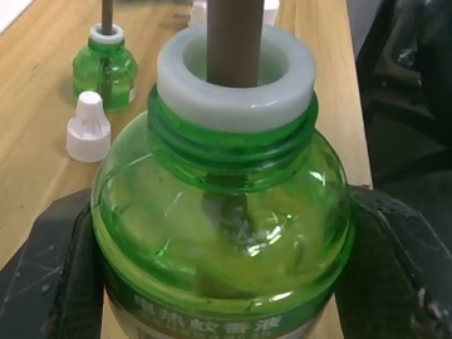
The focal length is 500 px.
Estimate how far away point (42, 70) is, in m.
0.389
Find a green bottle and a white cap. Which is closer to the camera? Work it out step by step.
Green bottle: at (221, 211), depth ≈ 6.9 cm
White cap: at (88, 127), depth ≈ 29.9 cm
Comparison: 6.9 < 29.9
Answer: green bottle
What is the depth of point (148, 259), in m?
0.070
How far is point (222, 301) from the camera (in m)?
0.068
